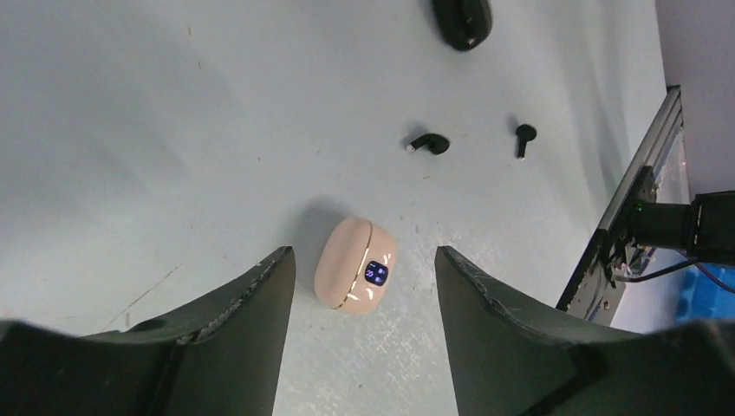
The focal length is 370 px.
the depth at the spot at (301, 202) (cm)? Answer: 21cm
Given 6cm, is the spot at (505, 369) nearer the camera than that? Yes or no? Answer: No
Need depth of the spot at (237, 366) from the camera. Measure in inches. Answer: 3in
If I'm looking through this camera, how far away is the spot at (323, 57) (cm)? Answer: 21cm
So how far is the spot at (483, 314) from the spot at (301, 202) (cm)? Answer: 14cm
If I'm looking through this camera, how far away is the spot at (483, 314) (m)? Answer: 0.09m
